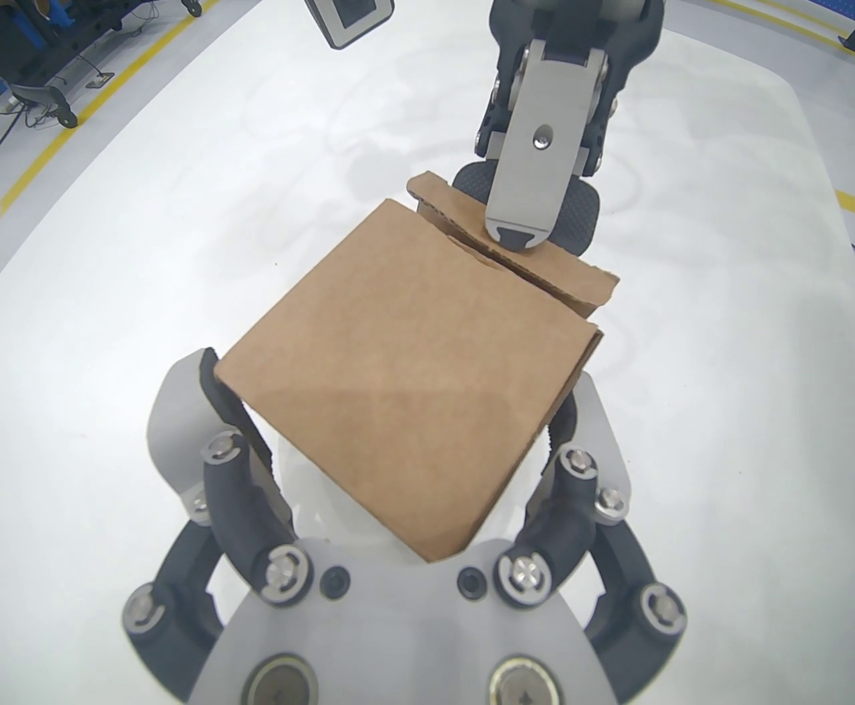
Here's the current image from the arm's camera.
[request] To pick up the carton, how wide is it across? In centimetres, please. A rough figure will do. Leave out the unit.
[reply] 9
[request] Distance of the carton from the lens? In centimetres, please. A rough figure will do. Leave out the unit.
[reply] 9
